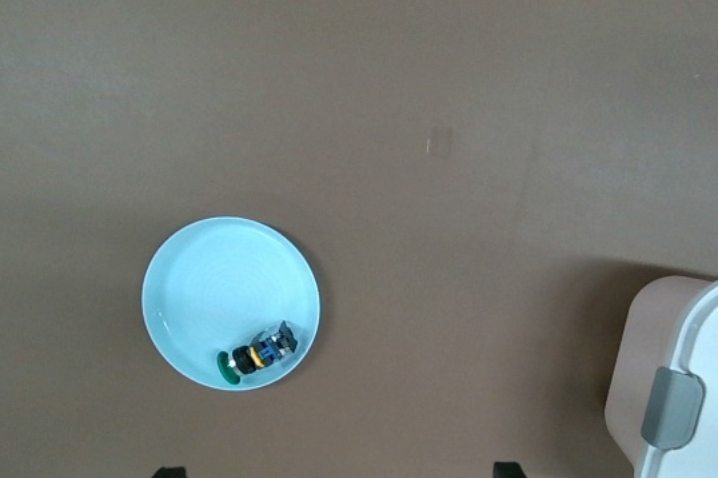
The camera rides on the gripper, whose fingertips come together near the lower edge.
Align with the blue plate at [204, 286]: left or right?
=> I'm going with left.
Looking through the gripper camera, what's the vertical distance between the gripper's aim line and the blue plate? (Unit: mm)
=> It's 21 mm up.
